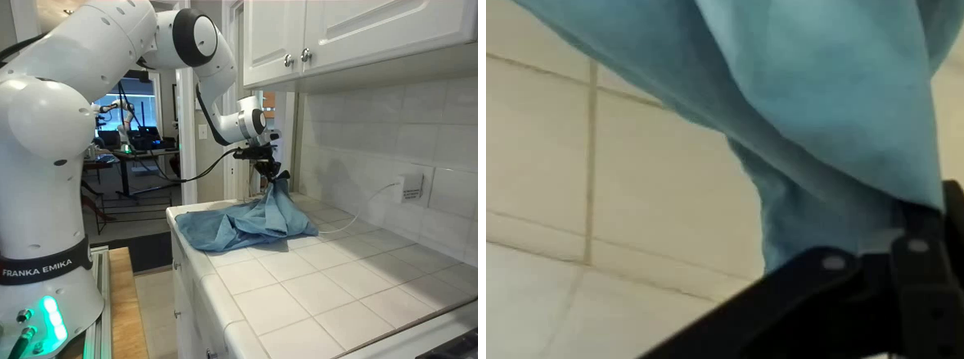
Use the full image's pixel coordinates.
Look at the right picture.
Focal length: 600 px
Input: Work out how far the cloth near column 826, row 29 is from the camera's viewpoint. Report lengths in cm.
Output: 14.4 centimeters.
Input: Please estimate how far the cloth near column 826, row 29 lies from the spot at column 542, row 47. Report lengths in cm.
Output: 16.9 centimeters.
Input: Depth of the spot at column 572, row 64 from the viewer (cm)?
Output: 27.9 centimeters.
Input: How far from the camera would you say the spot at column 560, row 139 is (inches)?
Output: 12.4 inches.
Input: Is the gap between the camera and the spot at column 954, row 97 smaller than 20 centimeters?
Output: No.
